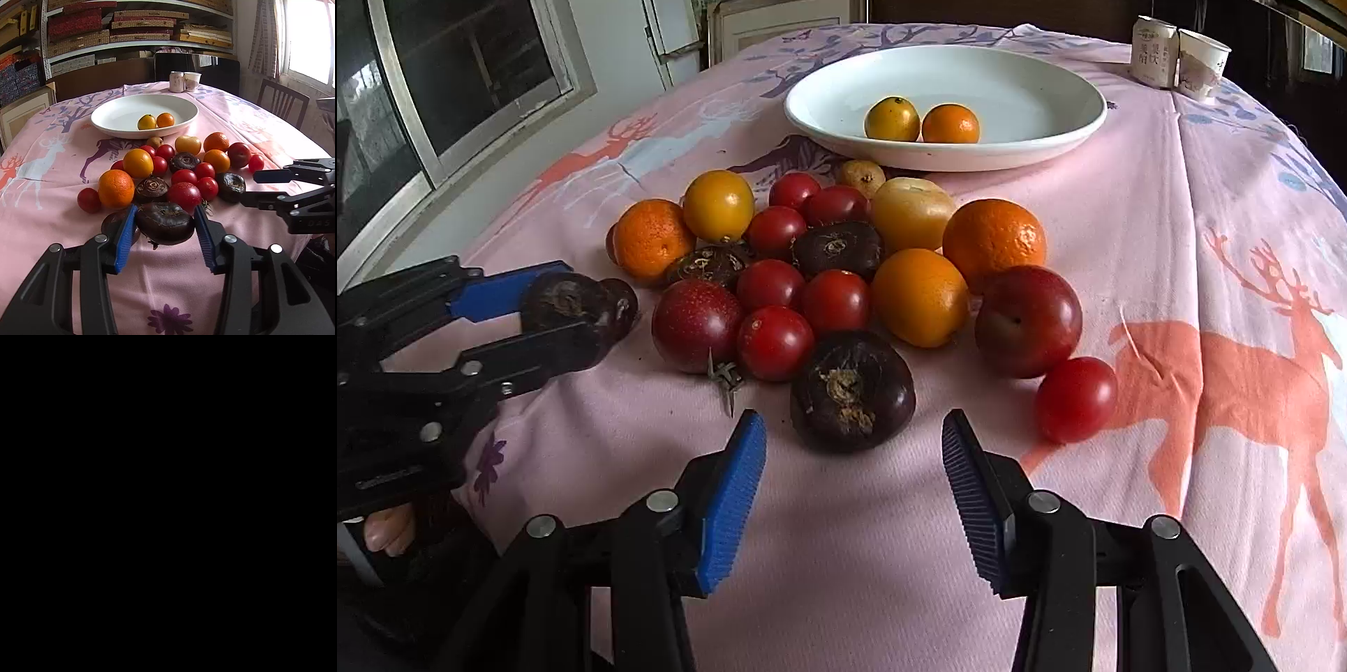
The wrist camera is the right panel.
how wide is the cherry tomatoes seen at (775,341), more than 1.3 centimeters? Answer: Yes.
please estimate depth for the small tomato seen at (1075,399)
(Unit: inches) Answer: About 4.8 inches.
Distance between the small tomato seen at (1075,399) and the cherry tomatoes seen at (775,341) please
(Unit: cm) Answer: About 10.5 centimeters.
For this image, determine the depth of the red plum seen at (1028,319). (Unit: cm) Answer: About 13.6 centimeters.
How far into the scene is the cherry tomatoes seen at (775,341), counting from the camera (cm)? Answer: About 15.3 centimeters.
